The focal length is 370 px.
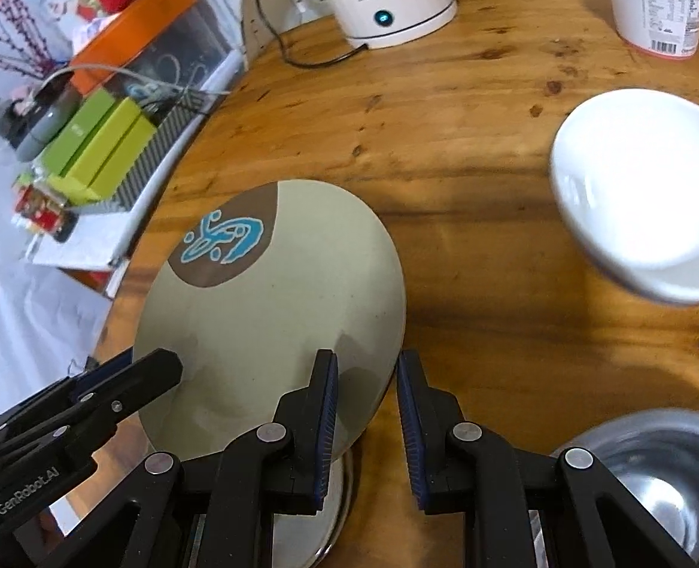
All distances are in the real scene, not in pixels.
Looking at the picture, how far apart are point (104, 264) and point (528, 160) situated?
1.667 feet

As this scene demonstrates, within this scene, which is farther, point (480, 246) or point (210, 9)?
point (210, 9)

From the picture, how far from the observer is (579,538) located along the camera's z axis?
4.4 cm

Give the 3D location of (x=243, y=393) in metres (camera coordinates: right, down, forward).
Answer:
(-0.046, 0.048, 0.151)

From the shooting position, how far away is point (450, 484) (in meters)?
0.066

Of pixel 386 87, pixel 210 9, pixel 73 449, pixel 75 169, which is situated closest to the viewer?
pixel 73 449

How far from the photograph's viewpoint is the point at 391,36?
0.335m

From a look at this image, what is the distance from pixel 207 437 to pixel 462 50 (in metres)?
0.369

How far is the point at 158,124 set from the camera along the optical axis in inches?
19.54

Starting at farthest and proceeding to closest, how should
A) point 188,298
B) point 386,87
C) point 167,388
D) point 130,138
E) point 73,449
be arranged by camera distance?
1. point 130,138
2. point 386,87
3. point 188,298
4. point 167,388
5. point 73,449

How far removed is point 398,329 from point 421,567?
0.124 metres

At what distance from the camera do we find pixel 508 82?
246mm

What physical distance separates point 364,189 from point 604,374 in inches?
7.72

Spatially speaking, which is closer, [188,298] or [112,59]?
[188,298]

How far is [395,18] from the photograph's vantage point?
1.028ft

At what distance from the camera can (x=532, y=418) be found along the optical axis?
14.9 cm

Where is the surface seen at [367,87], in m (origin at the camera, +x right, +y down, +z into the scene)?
(0.017, -0.190, 0.320)

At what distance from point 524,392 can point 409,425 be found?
0.096 meters

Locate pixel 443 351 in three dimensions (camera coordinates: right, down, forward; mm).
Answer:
(48, 35, 184)

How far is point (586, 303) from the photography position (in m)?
0.157

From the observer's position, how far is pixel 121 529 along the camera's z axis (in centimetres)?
5.0

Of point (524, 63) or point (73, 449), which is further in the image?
point (524, 63)

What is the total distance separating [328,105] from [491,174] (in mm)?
192
